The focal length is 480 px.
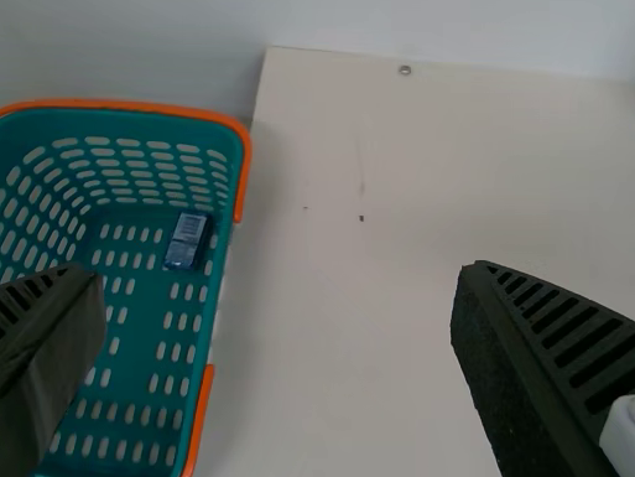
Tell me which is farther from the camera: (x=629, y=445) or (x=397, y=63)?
(x=397, y=63)

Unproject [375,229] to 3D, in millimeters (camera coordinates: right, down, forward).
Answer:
(58, -9, 487)

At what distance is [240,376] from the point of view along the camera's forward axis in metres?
0.424

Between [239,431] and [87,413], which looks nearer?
[239,431]

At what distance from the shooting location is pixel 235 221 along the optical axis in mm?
420

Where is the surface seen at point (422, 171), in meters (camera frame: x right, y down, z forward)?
(0.113, -0.072, 0.517)

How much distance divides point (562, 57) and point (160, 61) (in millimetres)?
496

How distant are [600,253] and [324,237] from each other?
27.8 cm

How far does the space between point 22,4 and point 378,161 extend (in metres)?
0.462

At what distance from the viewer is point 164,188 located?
23.51 inches

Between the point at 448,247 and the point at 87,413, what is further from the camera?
the point at 87,413

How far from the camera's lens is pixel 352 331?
1.456ft

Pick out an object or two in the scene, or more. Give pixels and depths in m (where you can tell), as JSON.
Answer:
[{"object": "basket", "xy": [171, 455]}, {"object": "small dark blue box", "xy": [187, 243], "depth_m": 0.600}]

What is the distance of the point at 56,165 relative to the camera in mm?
536

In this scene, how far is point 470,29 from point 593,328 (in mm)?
532

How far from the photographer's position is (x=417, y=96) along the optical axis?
1.838ft

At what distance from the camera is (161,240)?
0.626 m

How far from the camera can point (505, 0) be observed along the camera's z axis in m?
0.503
